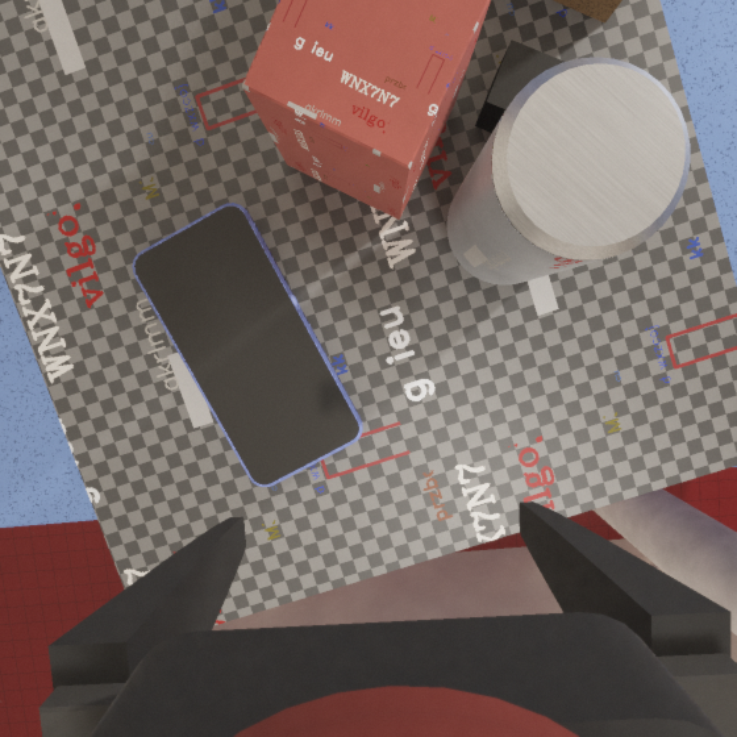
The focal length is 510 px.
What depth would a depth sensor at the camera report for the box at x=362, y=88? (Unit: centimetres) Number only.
18.9
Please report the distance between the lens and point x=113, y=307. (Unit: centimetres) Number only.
29.6
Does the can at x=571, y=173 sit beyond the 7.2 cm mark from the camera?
yep
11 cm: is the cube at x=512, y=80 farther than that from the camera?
yep
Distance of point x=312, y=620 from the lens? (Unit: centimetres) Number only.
81.0
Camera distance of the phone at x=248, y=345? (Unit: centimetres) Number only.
28.8
